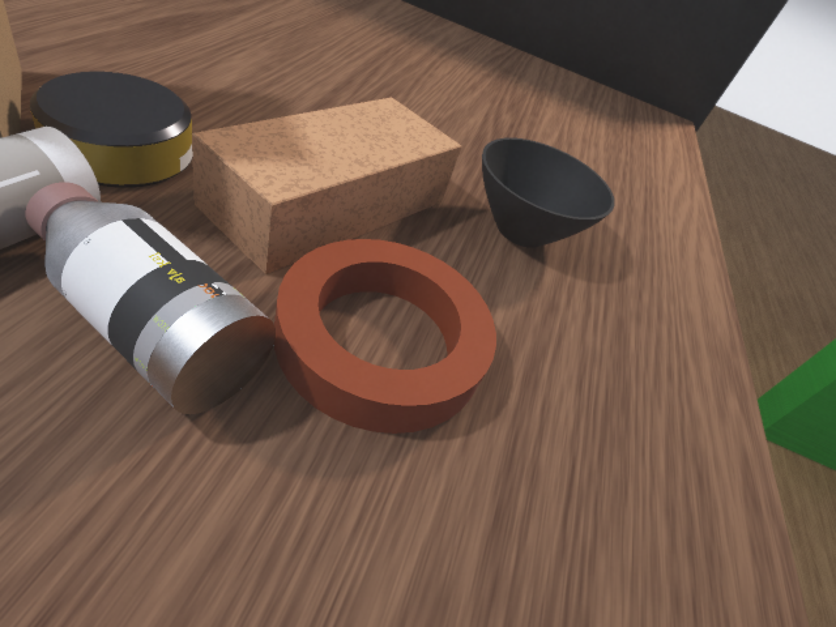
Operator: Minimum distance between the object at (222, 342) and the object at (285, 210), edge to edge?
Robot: 42 mm
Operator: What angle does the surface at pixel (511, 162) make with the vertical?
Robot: 29 deg
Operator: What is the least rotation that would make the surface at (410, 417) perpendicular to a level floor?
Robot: 0 deg
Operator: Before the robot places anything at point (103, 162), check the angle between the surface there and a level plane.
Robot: 90 deg
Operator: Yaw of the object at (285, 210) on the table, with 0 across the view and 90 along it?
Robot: 47 deg
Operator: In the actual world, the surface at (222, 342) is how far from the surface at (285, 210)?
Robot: 95 mm
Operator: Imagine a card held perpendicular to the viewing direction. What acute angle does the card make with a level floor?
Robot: 47 deg
